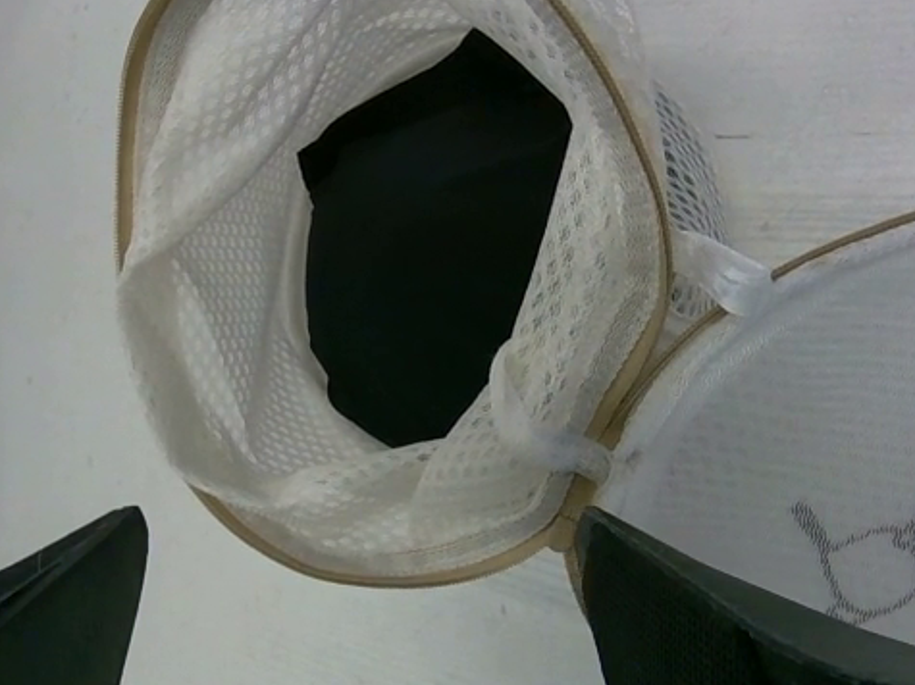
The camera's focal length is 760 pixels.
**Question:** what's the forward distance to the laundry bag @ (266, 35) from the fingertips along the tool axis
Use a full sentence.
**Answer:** The approach-axis offset between the TCP and the laundry bag @ (266, 35) is 10.5 centimetres.

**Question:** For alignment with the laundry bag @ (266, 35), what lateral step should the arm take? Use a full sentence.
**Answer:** The side-to-side move that centers the gripper on the laundry bag @ (266, 35) is 2.2 centimetres left.

